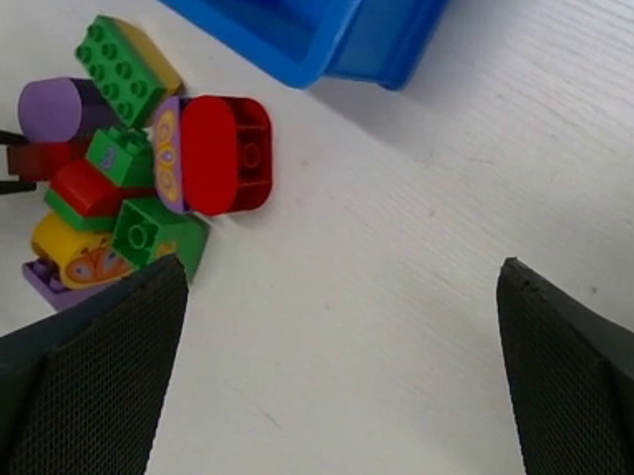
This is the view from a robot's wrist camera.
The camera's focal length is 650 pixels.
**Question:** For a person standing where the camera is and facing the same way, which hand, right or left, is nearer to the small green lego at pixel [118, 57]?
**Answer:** left

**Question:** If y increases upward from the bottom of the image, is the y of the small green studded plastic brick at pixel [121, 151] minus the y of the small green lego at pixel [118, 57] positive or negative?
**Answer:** negative

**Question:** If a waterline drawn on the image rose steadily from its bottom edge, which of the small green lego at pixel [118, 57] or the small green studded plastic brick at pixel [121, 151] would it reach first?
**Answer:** the small green studded plastic brick

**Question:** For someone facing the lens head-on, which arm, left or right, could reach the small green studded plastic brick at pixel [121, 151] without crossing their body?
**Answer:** right

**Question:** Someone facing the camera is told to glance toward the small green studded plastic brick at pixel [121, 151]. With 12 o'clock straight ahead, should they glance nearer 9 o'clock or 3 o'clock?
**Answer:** 3 o'clock

